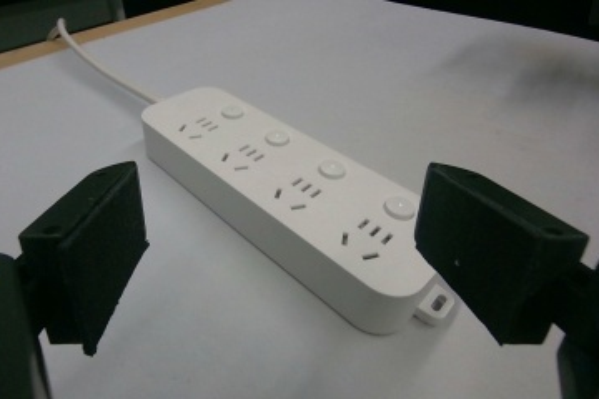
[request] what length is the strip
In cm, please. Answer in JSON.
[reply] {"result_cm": 21.8}
